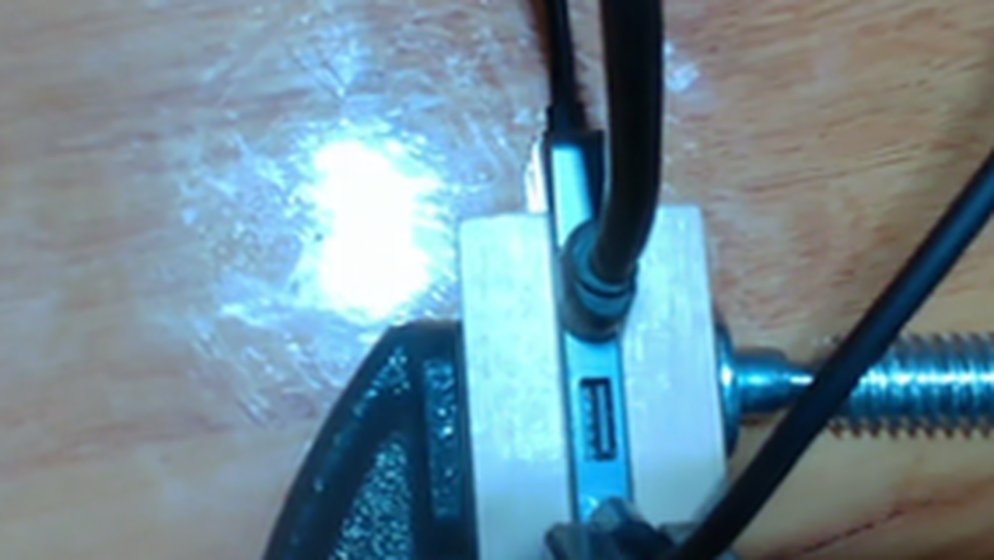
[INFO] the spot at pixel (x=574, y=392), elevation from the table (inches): 1
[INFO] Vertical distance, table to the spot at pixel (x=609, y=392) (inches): 1
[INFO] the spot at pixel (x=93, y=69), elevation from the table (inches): 0
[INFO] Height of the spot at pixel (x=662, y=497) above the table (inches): 1
